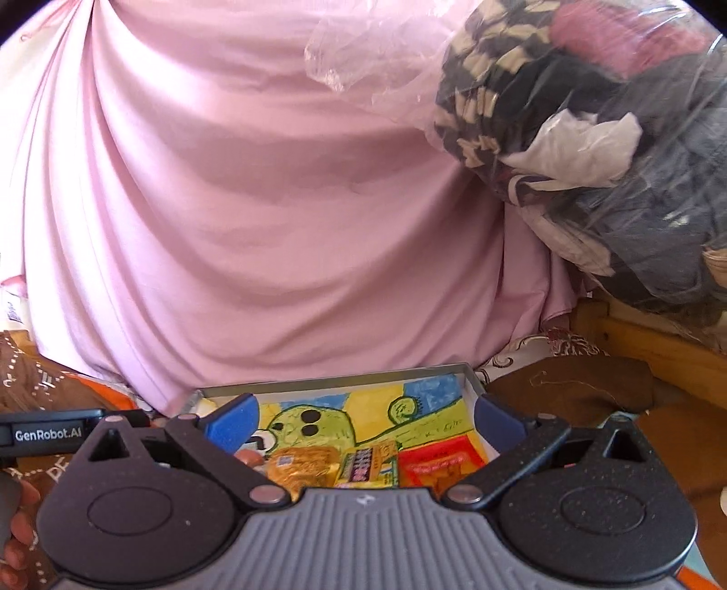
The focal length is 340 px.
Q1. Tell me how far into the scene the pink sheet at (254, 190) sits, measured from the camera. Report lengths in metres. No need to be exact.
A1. roughly 0.41 metres

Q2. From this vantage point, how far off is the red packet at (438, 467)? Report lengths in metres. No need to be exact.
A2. roughly 0.28 metres

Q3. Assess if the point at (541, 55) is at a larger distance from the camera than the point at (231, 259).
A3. no

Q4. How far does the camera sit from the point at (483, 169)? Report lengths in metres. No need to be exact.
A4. roughly 0.30 metres

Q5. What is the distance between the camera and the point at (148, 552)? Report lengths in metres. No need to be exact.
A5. roughly 0.03 metres

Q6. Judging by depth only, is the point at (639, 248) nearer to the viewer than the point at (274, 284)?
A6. yes

